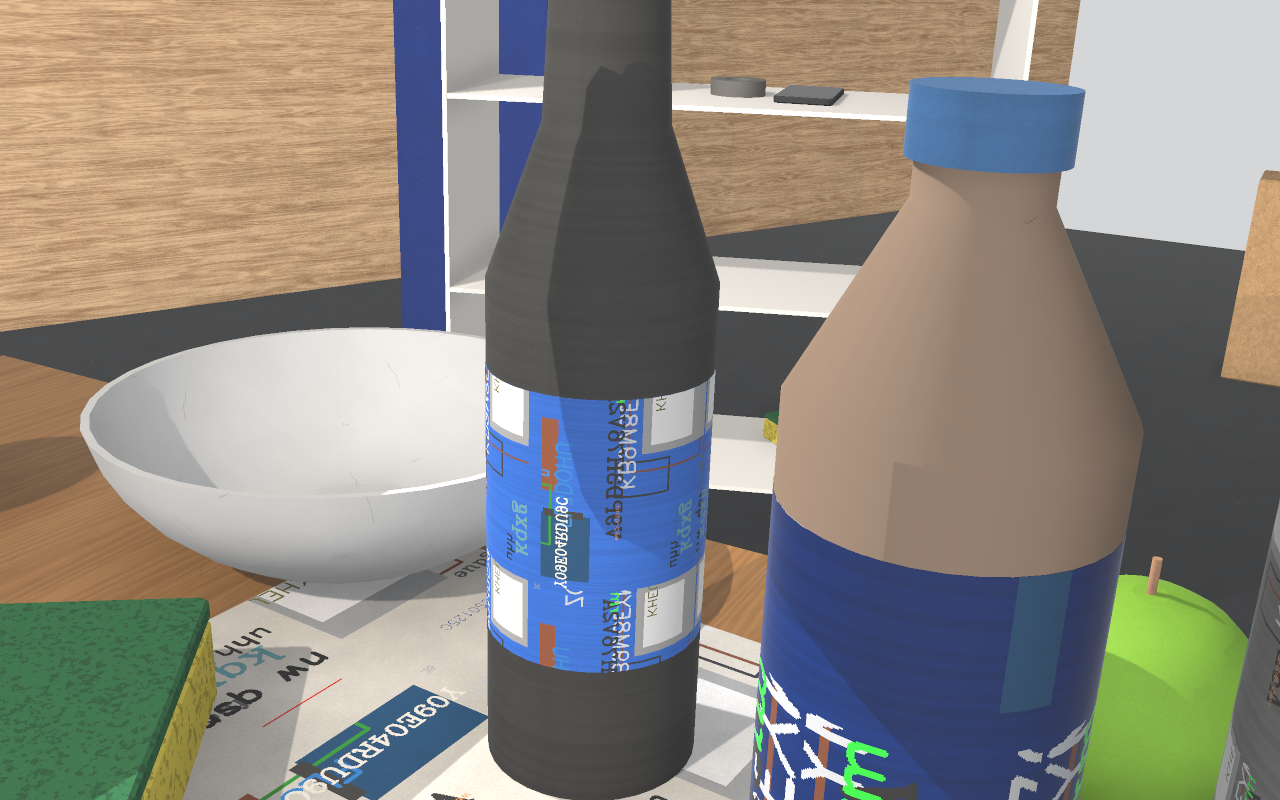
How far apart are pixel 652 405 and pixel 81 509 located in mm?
302

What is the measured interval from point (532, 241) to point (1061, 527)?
5.61 inches

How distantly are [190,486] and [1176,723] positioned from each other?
28.8 cm

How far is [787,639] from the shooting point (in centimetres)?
24.5

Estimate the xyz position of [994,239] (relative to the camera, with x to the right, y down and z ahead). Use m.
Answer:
(0.061, -0.028, 0.218)

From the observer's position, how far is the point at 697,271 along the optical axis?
309 millimetres

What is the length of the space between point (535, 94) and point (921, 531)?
1359 mm

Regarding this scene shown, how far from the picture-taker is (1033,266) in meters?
0.218

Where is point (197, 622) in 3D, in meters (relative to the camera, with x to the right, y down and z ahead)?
(-0.125, 0.063, 0.359)

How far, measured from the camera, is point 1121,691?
1.041 feet

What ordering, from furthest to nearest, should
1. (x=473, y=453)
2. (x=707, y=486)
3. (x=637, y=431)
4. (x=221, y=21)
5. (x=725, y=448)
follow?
(x=221, y=21), (x=725, y=448), (x=473, y=453), (x=707, y=486), (x=637, y=431)

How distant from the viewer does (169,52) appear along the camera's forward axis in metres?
2.959

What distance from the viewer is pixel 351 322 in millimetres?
3076

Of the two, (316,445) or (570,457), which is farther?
(316,445)

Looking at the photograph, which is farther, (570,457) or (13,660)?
(13,660)

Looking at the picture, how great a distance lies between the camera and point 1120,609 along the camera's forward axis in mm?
330

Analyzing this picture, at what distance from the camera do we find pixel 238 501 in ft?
1.280

